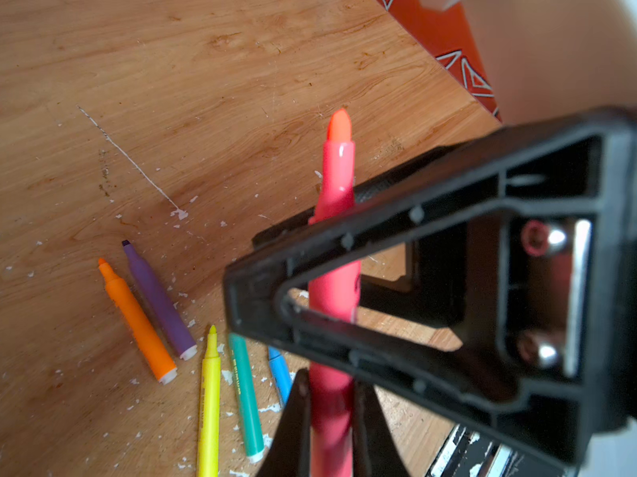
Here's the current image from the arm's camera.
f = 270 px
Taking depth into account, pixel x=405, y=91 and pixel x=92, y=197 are 47.3 cm apart.
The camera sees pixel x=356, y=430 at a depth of 7.0 cm.
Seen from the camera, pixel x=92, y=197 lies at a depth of 27.8 cm.
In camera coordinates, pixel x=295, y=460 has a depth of 6.2 cm.
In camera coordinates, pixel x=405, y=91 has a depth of 46.4 cm.
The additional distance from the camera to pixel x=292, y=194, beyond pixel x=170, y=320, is 8.7 cm.
